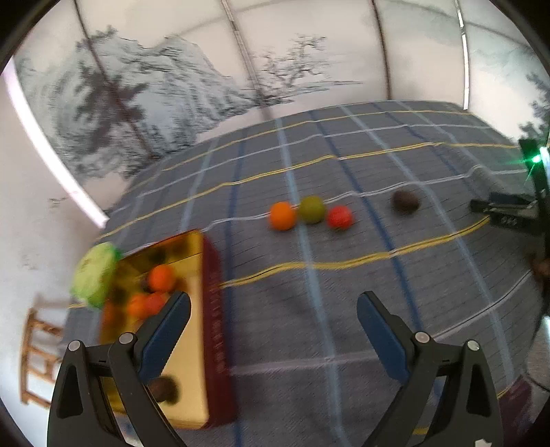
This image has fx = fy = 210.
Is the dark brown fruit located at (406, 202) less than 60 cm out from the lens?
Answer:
yep
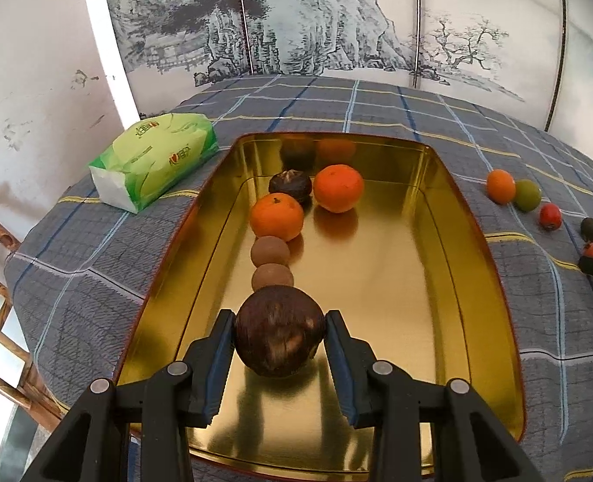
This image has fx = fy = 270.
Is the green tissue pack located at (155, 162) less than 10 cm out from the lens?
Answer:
nope
